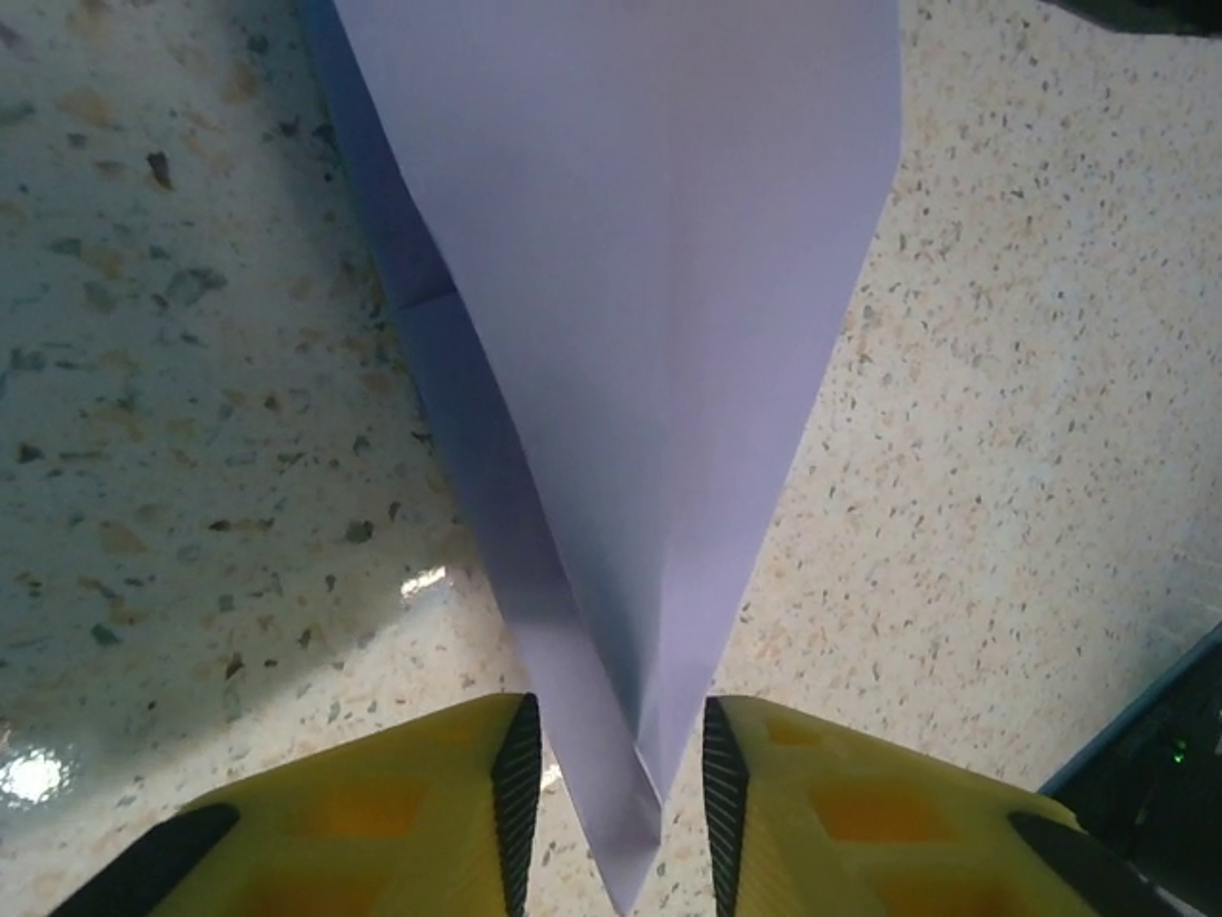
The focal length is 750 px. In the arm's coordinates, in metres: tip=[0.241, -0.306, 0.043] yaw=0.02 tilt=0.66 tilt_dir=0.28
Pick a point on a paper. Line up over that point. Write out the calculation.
Paper: at (646, 180)
Going straight down, the gripper lands at: (513, 635)
Offset right in the picture ~ 0.022 m
Offset up in the picture ~ 0.067 m
Picture right, in the arm's axes = (cos(yaw), sin(yaw)) = (cos(0.02), sin(0.02)) = (1.000, 0.020)
Picture up, in the arm's axes = (-sin(yaw), cos(yaw)) = (-0.020, 1.000)
Move = offset right * picture right + offset up * picture up = 0.022 * (1.000, 0.020) + 0.067 * (-0.020, 1.000) = (0.021, 0.067) m
Goal = tip + move = (0.241, -0.306) + (0.021, 0.067) = (0.262, -0.239) m
Length of the move = sqrt(0.021**2 + 0.067**2) = 0.070 m
Lined up already (within 0.02 m)? 0.070 >= 0.02, so no
